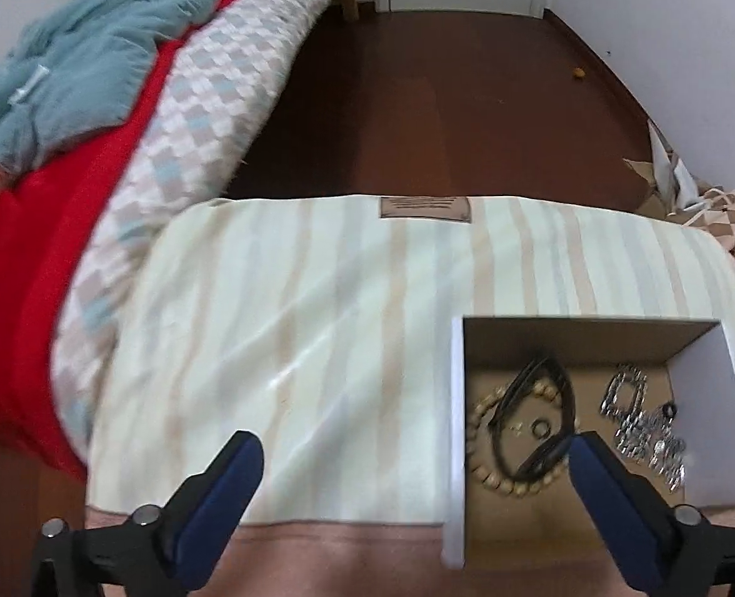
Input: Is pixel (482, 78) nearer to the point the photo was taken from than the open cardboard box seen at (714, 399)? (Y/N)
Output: N
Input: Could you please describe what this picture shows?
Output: A gripper is positioned over a striped fabric surface with an open box of jewellery on it, beside a bed in a room with a dark reddish-brown floor.
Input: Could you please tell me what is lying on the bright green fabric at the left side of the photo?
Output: The bright fabric on the left is red rather than green, and a blue-grey fabric item is lying on it.
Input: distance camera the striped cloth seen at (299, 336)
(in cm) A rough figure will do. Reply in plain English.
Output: The striped cloth seen at (299, 336) sits 26 cm from the camera.
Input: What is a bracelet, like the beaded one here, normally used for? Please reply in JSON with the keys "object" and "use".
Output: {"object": "beaded bracelet", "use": "worn around the wrist as jewellery"}
